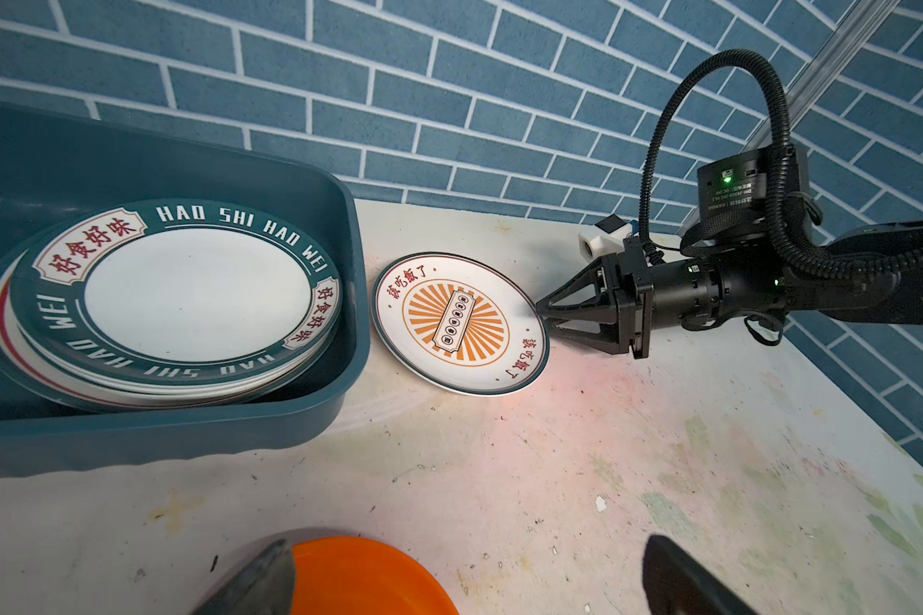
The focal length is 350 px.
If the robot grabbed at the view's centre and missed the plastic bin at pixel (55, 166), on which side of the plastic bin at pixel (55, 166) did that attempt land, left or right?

right

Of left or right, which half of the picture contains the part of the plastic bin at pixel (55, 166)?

left

